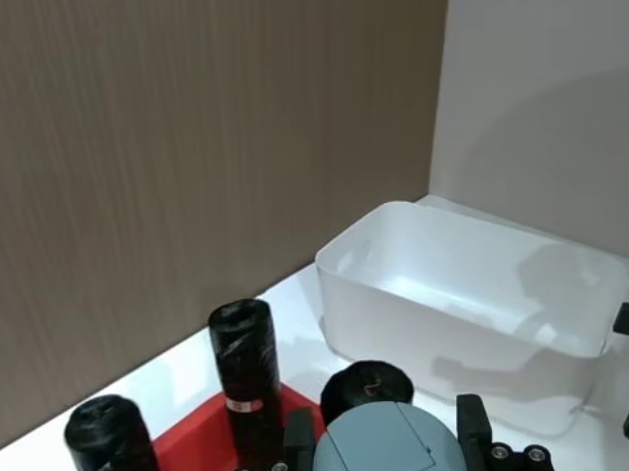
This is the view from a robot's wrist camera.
[INFO] depth of the white box: 26.1 inches
[INFO] the white box estimated length: 13.3 inches
